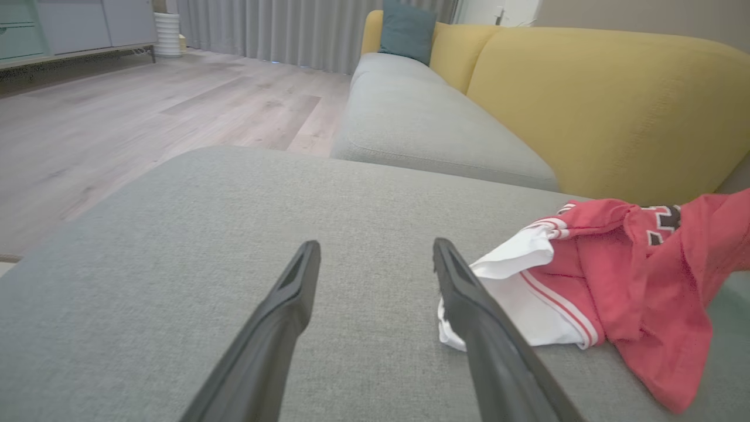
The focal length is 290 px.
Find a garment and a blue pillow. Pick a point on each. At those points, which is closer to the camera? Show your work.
Garment: pixel (610, 273), depth ≈ 23.8 cm
Blue pillow: pixel (407, 21), depth ≈ 239.7 cm
Comparison: 23.8 < 239.7
Closer to the camera: garment
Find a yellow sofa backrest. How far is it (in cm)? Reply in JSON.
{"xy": [623, 103], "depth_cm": 60.0}
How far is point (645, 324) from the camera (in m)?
0.21
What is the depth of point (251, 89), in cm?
216.2
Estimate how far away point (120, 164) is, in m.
1.03
